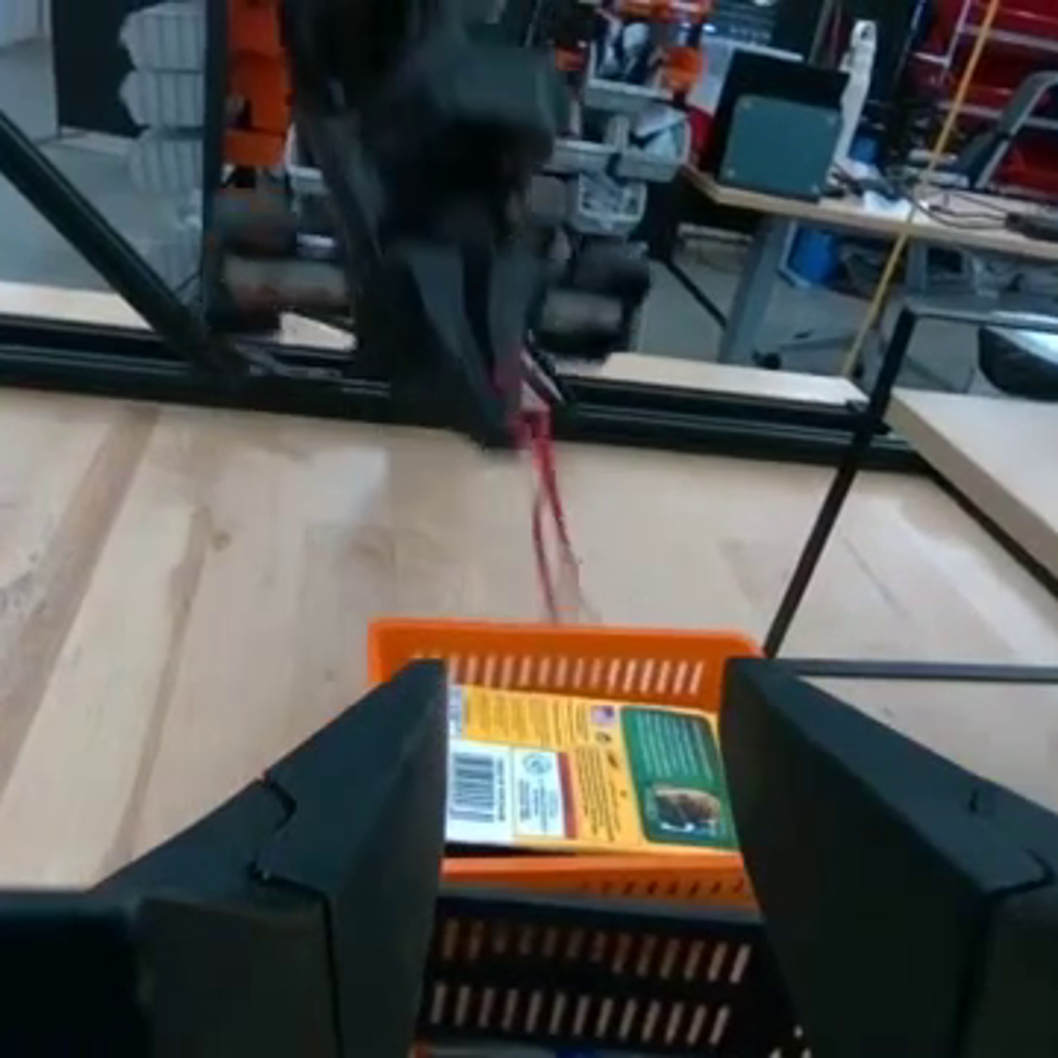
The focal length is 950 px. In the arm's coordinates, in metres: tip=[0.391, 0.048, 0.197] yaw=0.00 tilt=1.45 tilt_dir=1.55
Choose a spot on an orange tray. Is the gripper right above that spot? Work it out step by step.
Orange tray: at (559, 642)
Going straight down, the gripper lands: below the image
Gap right in the image: about 0.032 m
Gap up in the image: about 0.214 m
Image right, in the arm's axes = (cos(yaw), sin(yaw)) = (cos(0.00), sin(0.00)) = (1.000, 0.000)
Image up, in the arm's axes = (-sin(yaw), cos(yaw)) = (0.000, 1.000)
Move = gap right * image right + gap up * image up = 0.032 * (1.000, 0.000) + 0.214 * (0.000, 1.000) = (0.032, 0.214) m
Target = tip + move = (0.391, 0.048) + (0.032, 0.214) = (0.423, 0.262) m
Distance to move = sqrt(0.032^2 + 0.214^2) = 0.216 m
Lined up (within 0.02 m)? 0.216 >= 0.02, so no
